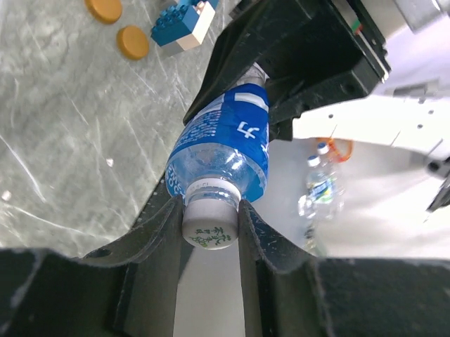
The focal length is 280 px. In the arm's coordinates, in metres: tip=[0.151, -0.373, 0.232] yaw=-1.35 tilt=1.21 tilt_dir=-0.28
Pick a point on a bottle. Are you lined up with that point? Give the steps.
Bottle: at (218, 163)
Spot straight below the gripper: (213, 202)
Offset right in the image ~ 0.000 m
Offset up in the image ~ 0.022 m
Image right, in the arm's axes = (cos(yaw), sin(yaw)) = (cos(-1.35), sin(-1.35)) = (0.219, -0.976)
Image up, in the arm's axes = (-sin(yaw), cos(yaw)) = (0.976, 0.219)
Move = offset right * image right + offset up * image up = 0.000 * (0.219, -0.976) + 0.022 * (0.976, 0.219) = (0.021, 0.005) m
New position = tip + move = (0.151, -0.373) + (0.021, 0.005) = (0.172, -0.368) m
Distance to move = sqrt(0.021**2 + 0.005**2) = 0.022 m
Lined up (within 0.02 m)? 0.022 >= 0.02, so no
